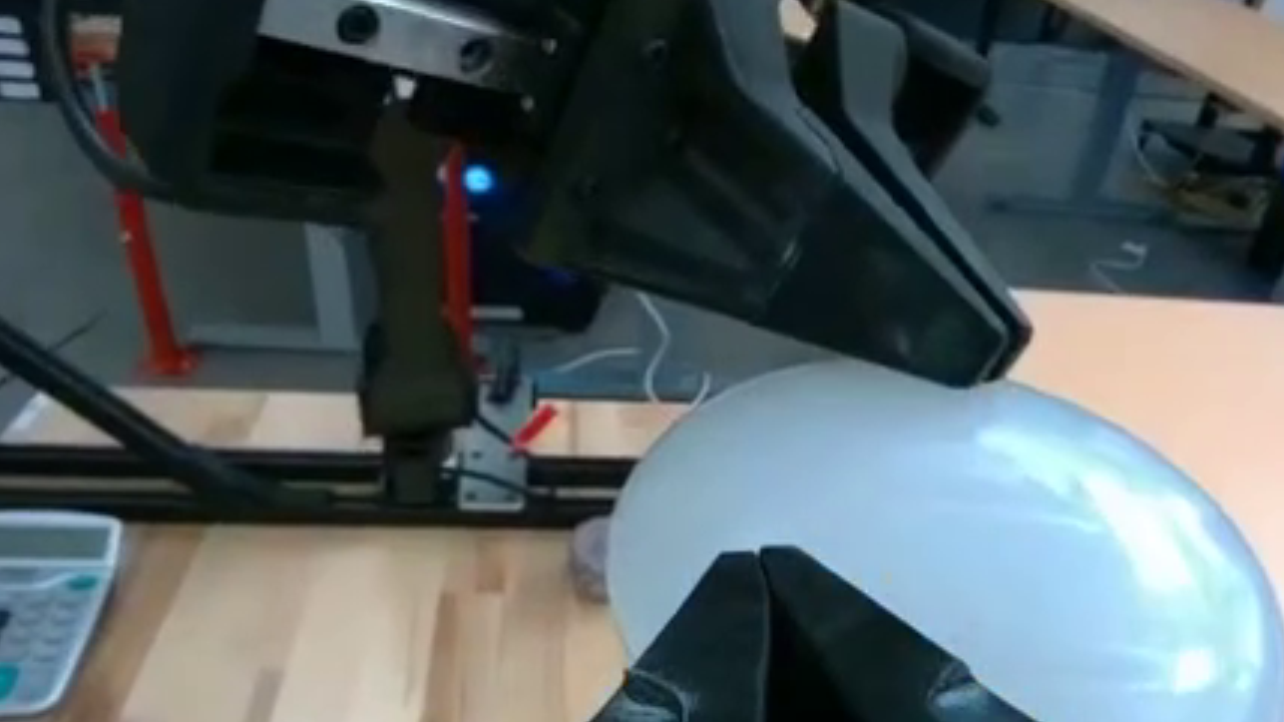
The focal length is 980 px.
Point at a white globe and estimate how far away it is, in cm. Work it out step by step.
Location: (977, 498)
Endpoints: (637, 473), (1282, 633)
Apparent size = √((1282 - 637)² + (633 - 473)²) = 665 px
Actual size ≈ 9.4 cm
Distance = focal length · actual size / apparent size = 980 · 9.4 / 665 = 13.9 cm
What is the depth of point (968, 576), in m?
0.132
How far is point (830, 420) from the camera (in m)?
0.153
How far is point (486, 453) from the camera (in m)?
0.811
